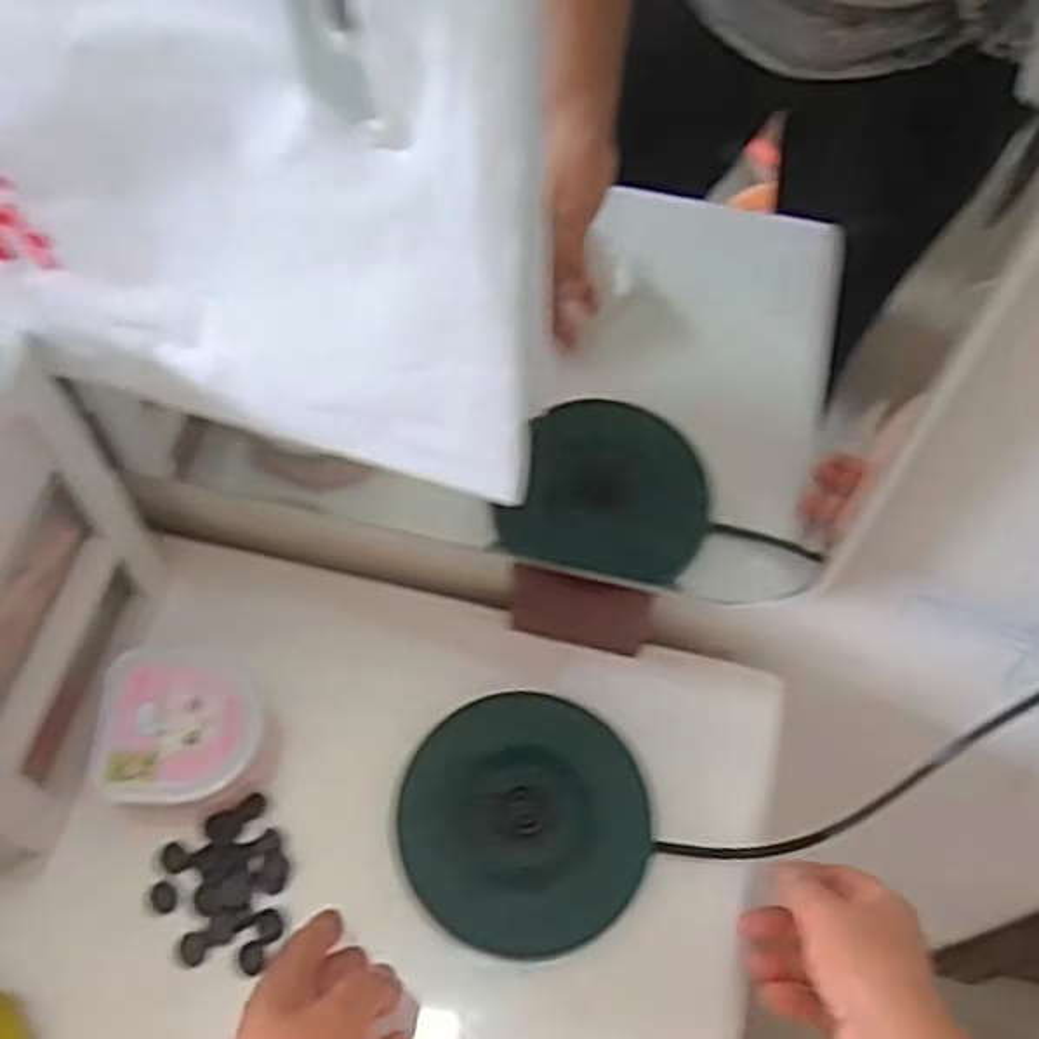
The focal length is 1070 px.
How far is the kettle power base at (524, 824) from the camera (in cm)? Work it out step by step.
Edges: (521, 691), (521, 960)
Real size ≈ 14.9 cm
Apparent size = 960 − 691 = 269 px
Distance from the camera = focal length × real size ÷ apparent size = 1070 × 14.9 ÷ 269 = 59.3 cm
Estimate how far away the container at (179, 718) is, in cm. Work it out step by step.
Edges: (96, 729), (267, 729)
Real size ≈ 9.5 cm
Apparent size = 267 − 96 = 171 px
Distance from the camera = focal length × real size ÷ apparent size = 1070 × 9.5 ÷ 171 = 59.4 cm
